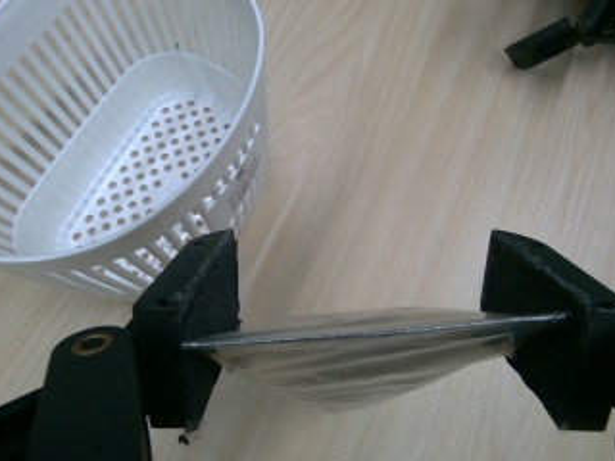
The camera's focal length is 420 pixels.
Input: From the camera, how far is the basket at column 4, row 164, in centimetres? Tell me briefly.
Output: Along the camera's viewing axis, the basket at column 4, row 164 is 20.2cm out.
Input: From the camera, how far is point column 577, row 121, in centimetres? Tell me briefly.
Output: Along the camera's viewing axis, point column 577, row 121 is 28.1cm out.
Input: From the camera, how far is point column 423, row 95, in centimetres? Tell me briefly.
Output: Along the camera's viewing axis, point column 423, row 95 is 28.6cm out.
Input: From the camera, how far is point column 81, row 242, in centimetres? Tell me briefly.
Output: Along the camera's viewing axis, point column 81, row 242 is 24.1cm out.
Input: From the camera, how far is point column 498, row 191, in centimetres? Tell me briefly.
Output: Along the camera's viewing axis, point column 498, row 191 is 26.0cm out.
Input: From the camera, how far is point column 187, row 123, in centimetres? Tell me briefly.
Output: Along the camera's viewing axis, point column 187, row 123 is 27.0cm out.
